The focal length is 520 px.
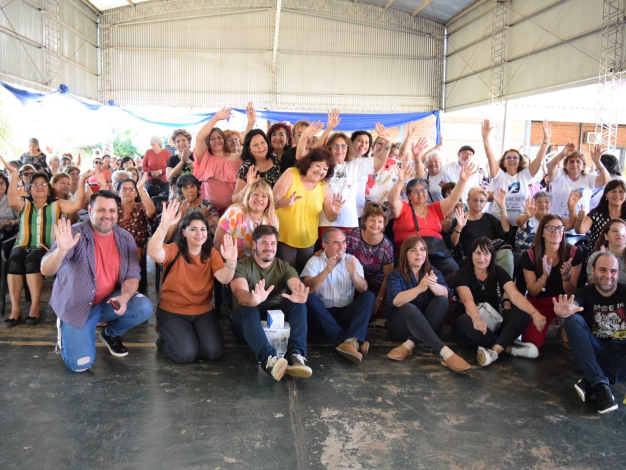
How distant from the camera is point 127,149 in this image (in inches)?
745

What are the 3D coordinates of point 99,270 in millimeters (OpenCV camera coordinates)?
(-1344, 221, 3277)

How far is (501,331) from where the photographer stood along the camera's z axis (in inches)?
144

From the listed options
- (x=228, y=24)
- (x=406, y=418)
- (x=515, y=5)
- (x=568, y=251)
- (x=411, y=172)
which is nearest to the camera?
(x=406, y=418)

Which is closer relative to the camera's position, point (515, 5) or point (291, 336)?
point (291, 336)

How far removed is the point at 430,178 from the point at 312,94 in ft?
35.8

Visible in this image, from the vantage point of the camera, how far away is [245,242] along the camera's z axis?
3850 millimetres

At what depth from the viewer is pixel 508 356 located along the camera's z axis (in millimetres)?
3656

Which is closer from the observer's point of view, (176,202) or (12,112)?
(176,202)

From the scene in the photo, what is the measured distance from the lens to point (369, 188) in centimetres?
473

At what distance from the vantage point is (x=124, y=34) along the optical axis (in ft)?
49.7

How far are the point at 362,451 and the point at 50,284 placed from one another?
423 centimetres

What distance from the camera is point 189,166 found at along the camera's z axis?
18.6ft

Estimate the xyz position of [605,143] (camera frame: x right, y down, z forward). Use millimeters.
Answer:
(5982, -1867, 10609)

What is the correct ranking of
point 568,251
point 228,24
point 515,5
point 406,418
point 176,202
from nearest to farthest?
point 406,418 → point 176,202 → point 568,251 → point 515,5 → point 228,24

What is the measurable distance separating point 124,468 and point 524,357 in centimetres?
268

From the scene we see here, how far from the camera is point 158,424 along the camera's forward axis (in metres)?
2.59

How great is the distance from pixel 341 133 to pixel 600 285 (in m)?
2.16

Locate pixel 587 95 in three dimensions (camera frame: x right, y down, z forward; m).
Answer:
(7.20, -3.65, 13.64)

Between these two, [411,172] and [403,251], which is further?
[411,172]

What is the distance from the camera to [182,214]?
15.0 ft

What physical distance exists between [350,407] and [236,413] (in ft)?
2.01

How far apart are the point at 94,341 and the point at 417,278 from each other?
88.9 inches
